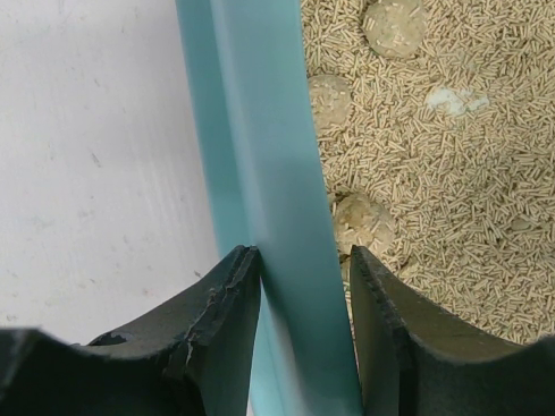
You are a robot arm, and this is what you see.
> How far off is point [531, 262] from whoever took this picture (millimetres)?
approximately 247 mm
> Estimate the distance between the camera and point [343, 111]. Give it in millimetres.
approximately 220 mm
> Tell me how far into the scene point [543, 214] sits, measured from the camera. Give it in millimetres.
approximately 242 mm
> Where along the depth axis is point [549, 231], counting from the camera (millimetres)?
approximately 243 mm
> Camera-to-point [126, 160] range (millimetres)?
approximately 265 mm
> Depth of point [174, 40] from the viewer (millimetres)?
approximately 251 mm
> How far does point [154, 1] lie from the point of view of this shot (millimetres)?
approximately 247 mm
> Length of the straight line joining point [549, 231] and point [154, 1] (millimetres)?
approximately 257 mm
